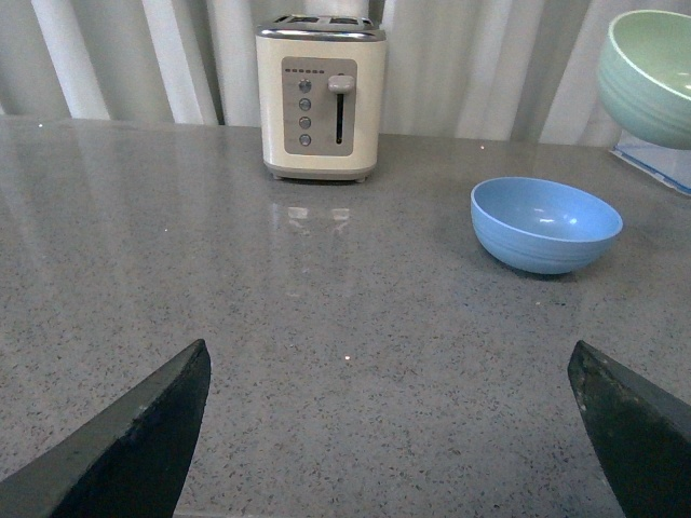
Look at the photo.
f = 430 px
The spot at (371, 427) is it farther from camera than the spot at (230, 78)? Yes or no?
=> No.
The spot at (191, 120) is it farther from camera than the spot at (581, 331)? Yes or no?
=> Yes.
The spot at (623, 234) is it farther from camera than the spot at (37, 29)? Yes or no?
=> No.
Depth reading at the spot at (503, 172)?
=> About 67.5 cm.
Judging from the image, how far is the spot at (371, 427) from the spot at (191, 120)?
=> About 73.2 cm.
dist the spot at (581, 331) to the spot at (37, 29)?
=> About 96.0 cm.
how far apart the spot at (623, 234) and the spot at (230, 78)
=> About 66.1 cm.
